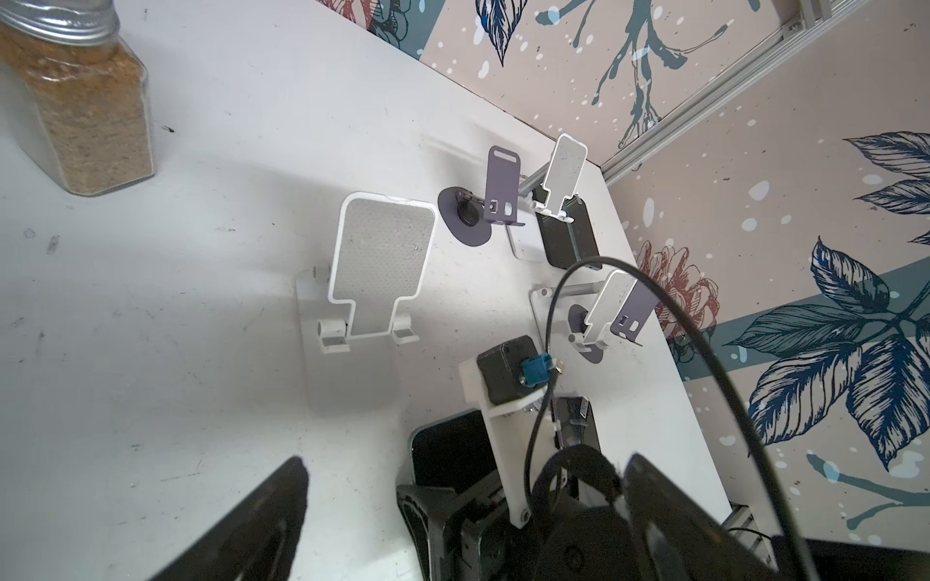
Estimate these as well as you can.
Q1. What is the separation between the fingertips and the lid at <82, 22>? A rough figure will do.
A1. 236 mm

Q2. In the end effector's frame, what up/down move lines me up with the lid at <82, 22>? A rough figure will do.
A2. 119 mm up

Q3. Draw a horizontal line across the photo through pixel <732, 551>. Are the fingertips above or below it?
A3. above

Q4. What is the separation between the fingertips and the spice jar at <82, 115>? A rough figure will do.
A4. 246 mm

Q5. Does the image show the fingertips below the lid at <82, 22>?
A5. yes

